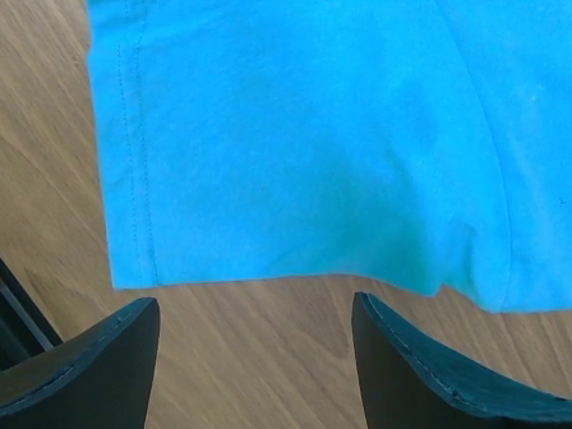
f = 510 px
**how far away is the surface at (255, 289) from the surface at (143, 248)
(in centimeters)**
approximately 5.2 cm

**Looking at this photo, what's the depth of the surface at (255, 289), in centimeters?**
approximately 22.1 cm

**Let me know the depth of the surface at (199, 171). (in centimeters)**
approximately 20.4 cm

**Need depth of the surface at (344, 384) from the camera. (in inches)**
approximately 9.2 in

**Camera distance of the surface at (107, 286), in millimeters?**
approximately 224 mm

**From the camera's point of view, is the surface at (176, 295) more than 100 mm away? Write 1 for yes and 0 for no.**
1

